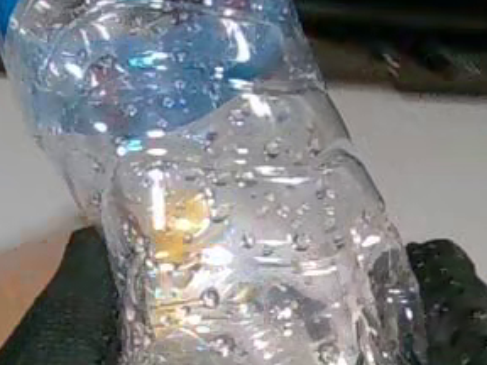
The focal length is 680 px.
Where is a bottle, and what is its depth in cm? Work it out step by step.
Location: (159, 59)
Edge pixels: (47, 151), (317, 70)
Apparent size = sqrt((317 - 47)^2 + (151 - 70)^2) = 282 px
Real size: about 4.6 cm
Distance from the camera = focal length * real size / apparent size = 680 * 4.6 / 282 = 11.1 cm
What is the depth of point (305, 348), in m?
0.079
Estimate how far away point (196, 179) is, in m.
0.091
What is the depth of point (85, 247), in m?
0.091
